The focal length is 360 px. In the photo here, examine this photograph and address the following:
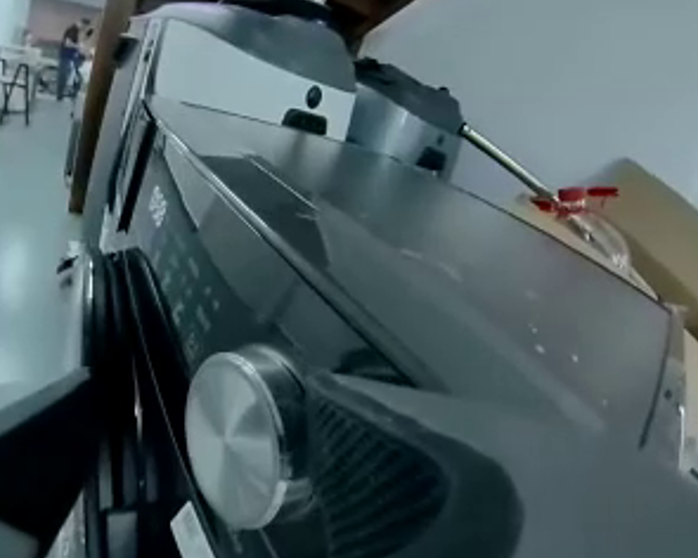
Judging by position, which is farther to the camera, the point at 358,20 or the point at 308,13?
the point at 358,20

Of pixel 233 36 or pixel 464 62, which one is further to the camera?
pixel 464 62

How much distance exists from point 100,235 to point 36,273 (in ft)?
1.723

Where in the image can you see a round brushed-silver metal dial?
[247,440]

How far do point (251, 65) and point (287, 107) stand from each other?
11.9cm

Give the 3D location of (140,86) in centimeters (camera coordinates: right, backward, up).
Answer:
(-47.5, -66.8, 46.2)

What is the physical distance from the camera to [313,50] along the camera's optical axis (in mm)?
696

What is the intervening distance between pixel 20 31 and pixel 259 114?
4294 mm

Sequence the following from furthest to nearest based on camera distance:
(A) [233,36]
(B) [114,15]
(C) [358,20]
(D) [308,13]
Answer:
(C) [358,20] > (B) [114,15] > (D) [308,13] > (A) [233,36]

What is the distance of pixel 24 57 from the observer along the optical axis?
6.215 feet

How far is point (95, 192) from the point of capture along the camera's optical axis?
0.899 meters

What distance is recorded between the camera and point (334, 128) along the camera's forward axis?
83.9 cm

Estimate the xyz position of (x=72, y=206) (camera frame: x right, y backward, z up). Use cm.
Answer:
(-141.8, -145.5, 33.1)

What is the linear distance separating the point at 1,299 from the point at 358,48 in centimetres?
208.9

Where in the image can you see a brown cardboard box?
(649, 213)

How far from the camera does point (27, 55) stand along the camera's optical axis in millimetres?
1912

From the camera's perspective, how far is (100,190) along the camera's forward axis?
0.860 m

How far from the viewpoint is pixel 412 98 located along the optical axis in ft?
3.750

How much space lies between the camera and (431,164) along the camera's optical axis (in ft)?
4.151
